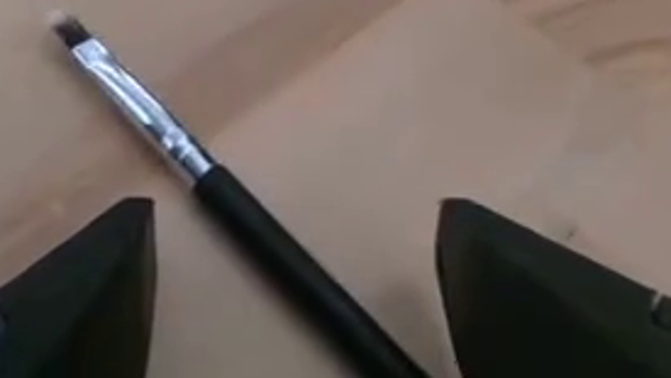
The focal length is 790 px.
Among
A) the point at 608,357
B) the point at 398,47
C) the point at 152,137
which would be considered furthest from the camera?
the point at 398,47

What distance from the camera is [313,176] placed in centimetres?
11.8

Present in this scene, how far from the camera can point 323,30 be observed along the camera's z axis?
0.13 meters

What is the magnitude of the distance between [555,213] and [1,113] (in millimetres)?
85

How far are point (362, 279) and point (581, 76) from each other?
60 millimetres

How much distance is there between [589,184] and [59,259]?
0.279 feet

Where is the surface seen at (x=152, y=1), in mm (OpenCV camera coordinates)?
(-31, -31, 127)

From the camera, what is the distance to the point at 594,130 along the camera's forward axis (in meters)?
0.14

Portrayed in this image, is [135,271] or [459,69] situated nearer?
[135,271]

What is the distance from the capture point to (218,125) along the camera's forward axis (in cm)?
11.8

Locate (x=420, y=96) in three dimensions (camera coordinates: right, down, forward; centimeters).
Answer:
(1.4, -1.5, 13.2)

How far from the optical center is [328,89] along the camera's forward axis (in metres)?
0.13

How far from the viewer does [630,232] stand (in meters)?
0.13

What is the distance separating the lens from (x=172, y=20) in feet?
0.41

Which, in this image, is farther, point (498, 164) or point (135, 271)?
point (498, 164)

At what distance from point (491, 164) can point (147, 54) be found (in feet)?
0.19

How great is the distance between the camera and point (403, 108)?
5.11 inches

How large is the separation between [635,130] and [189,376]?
8.7 centimetres

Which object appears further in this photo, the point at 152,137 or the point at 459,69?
the point at 459,69

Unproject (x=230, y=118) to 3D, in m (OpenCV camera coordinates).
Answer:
(-0.016, -0.011, 0.120)

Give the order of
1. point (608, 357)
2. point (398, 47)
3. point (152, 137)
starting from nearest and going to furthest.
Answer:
point (608, 357), point (152, 137), point (398, 47)

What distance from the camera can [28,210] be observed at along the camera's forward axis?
0.338ft

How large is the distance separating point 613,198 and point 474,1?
43mm
